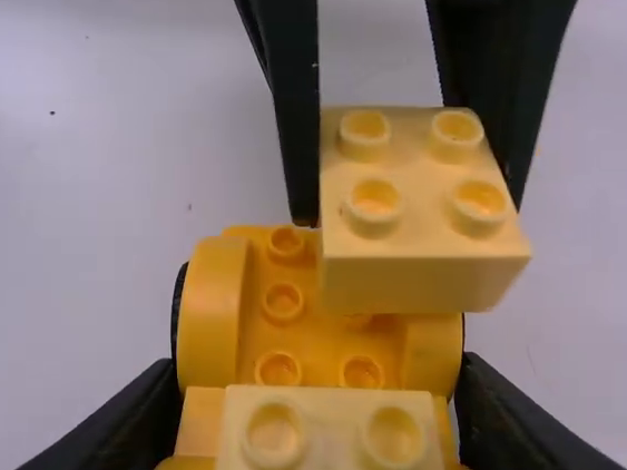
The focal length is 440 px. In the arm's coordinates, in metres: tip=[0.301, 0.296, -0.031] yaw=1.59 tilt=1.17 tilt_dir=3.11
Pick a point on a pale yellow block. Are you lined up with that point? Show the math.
Pale yellow block: at (412, 268)
Spot straight below the gripper: (315, 383)
Offset right in the image ≈ 0.011 m
Offset up in the image ≈ 0.004 m
Image right, in the arm's axes = (cos(yaw), sin(yaw)) = (cos(1.59), sin(1.59)) = (-0.019, 1.000)
Image up, in the arm's axes = (-sin(yaw), cos(yaw)) = (-1.000, -0.019)
Move = offset right × image right + offset up × image up = 0.011 × (-0.019, 1.000) + 0.004 × (-1.000, -0.019) = (-0.004, 0.011) m
Target = tip + move = (0.301, 0.296) + (-0.004, 0.011) = (0.297, 0.307) m
Distance to move = √((-0.004)² + 0.011²) = 0.012 m
Lined up (within 0.02 m)? 0.012 < 0.02, so yes
